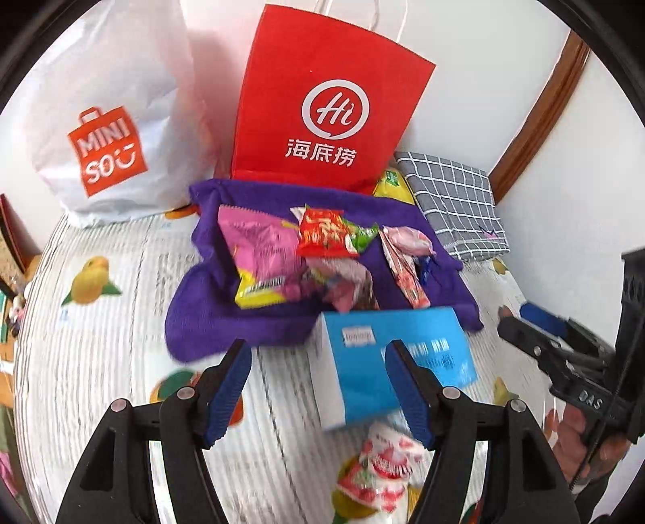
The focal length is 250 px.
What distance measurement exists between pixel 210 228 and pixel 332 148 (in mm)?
190

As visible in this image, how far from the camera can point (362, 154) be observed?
12.33 inches

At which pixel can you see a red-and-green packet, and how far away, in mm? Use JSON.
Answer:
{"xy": [331, 233], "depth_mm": 219}

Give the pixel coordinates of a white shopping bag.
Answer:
(108,133)

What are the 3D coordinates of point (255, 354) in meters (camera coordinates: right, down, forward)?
(-0.056, 0.068, 0.214)

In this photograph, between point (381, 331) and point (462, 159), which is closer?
point (381, 331)

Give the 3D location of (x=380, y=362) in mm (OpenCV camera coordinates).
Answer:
(48, 63, 177)

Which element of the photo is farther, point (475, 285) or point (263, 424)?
point (475, 285)

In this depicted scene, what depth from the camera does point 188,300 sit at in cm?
18.6

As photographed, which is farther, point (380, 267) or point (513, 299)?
point (513, 299)

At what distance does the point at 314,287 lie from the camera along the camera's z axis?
10.01 inches

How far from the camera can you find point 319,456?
0.565ft

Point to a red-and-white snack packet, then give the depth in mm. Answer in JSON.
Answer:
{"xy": [383, 472], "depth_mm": 157}

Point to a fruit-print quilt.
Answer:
(100, 343)

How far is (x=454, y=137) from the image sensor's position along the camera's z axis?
434 mm

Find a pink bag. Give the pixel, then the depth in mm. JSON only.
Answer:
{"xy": [258, 250], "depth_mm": 229}

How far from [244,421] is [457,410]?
0.172 metres

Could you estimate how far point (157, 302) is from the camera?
208 mm

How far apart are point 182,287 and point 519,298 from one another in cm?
61.1

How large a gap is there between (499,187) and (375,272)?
1.905 ft

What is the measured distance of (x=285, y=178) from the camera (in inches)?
12.73

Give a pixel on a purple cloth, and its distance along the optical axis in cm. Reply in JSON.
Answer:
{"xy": [201, 315], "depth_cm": 18.2}

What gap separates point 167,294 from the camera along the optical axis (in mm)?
216
